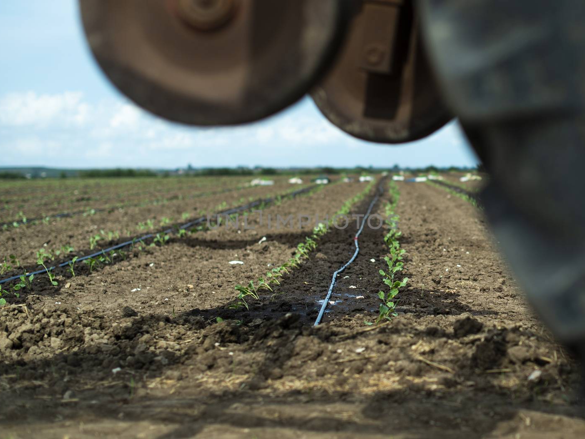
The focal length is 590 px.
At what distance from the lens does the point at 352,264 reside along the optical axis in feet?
22.9

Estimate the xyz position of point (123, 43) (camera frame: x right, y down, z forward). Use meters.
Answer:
(-0.52, -0.54, 1.83)

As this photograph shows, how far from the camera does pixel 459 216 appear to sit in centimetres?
1282

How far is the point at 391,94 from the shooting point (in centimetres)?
231

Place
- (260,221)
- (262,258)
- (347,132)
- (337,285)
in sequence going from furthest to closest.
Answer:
(260,221) → (262,258) → (337,285) → (347,132)

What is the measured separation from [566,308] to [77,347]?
366 centimetres

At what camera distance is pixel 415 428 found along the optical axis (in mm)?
2479

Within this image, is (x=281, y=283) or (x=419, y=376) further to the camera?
(x=281, y=283)

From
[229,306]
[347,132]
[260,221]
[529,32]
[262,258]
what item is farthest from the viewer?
[260,221]

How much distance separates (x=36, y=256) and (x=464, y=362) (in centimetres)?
625

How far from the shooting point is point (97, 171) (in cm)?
5886

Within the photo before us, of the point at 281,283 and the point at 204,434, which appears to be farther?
the point at 281,283

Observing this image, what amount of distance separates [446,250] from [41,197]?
19.6 meters

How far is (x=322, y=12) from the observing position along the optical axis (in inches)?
60.6

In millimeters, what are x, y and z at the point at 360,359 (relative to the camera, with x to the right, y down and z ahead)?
(393, 805, 3410)

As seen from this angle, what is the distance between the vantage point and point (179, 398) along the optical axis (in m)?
3.05

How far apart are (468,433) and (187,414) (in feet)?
4.16

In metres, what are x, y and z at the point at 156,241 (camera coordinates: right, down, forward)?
(-2.02, 0.33, 8.89)

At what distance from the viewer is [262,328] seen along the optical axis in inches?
156

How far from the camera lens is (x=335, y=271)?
6.56 metres

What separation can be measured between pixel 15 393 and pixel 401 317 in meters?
2.52

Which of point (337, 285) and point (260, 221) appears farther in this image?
point (260, 221)

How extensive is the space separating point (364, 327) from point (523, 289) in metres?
2.91
